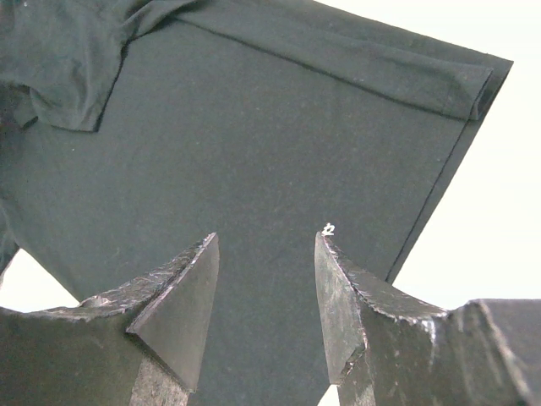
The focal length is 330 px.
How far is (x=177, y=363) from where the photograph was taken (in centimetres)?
9.1

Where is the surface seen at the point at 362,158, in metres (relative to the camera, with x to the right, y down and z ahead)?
(0.079, -0.040, 0.309)

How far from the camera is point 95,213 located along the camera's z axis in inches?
15.82

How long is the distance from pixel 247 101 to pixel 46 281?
1.112 feet

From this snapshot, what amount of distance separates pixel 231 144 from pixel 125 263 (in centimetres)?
18.4

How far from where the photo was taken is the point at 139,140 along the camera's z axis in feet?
1.288

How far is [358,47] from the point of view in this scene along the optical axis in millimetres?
320

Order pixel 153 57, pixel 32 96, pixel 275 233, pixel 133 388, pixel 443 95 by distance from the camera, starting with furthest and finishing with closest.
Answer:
pixel 32 96 > pixel 153 57 > pixel 275 233 > pixel 443 95 > pixel 133 388

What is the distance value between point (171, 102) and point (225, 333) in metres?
0.262

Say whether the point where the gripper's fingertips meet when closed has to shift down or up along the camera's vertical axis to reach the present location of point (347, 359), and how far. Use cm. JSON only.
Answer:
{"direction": "down", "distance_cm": 1.9}

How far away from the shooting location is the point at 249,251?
1.093 feet

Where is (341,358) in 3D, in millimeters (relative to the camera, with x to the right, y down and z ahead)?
(17, 41, 86)

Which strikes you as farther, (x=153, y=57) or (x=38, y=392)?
(x=153, y=57)

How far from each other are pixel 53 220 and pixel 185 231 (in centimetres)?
19.8

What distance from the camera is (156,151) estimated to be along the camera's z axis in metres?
0.383

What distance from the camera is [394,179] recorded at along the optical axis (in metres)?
0.298

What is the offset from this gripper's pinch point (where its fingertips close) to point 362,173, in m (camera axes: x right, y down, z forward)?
(0.084, -0.044, 0.158)

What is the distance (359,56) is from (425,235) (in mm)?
180

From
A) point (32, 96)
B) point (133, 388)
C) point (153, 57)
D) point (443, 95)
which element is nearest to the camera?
point (133, 388)

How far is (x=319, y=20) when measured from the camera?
337mm

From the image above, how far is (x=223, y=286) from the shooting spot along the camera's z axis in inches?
13.29

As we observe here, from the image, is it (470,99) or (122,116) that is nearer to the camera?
(470,99)

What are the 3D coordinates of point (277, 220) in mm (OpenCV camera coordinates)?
(0, 19, 328)

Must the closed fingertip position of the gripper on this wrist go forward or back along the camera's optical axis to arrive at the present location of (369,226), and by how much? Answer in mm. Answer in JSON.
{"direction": "forward", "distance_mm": 151}

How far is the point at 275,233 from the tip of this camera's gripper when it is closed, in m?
0.178

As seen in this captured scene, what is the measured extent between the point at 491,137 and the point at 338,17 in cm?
18.5

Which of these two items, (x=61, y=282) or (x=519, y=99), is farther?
(x=61, y=282)
